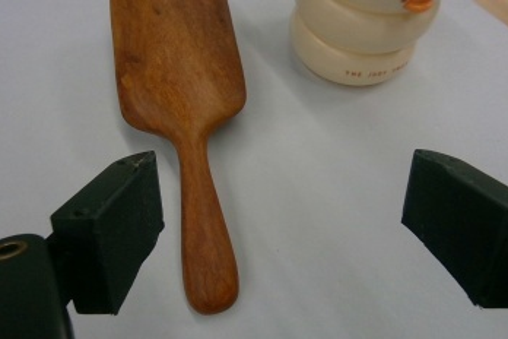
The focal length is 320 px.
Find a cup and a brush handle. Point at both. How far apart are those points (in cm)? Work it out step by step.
Cup: at (361, 44), depth: about 21.5 cm
Brush handle: at (203, 235), depth: about 17.5 cm
Offset in the image plane: about 15.8 cm
Depth offset = 21.5 - 17.5 = 4.0 cm
Total distance = sqrt(offset in the image plane^2 + depth offset^2) = sqrt(15.8^2 + 4.0^2) = 16.3 cm
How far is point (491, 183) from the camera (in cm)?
8.0
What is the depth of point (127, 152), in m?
0.220
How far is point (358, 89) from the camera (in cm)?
25.6
